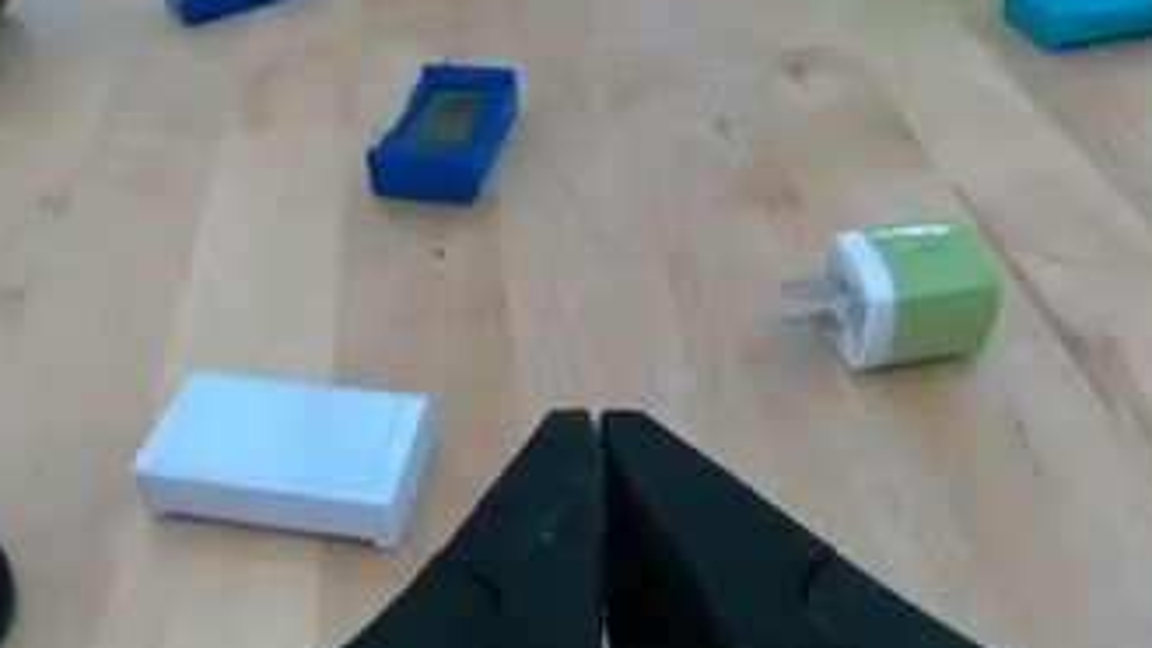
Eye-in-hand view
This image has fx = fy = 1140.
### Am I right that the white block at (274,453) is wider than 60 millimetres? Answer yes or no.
no

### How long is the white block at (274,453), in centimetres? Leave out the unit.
6.4

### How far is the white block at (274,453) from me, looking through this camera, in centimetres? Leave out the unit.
25.4

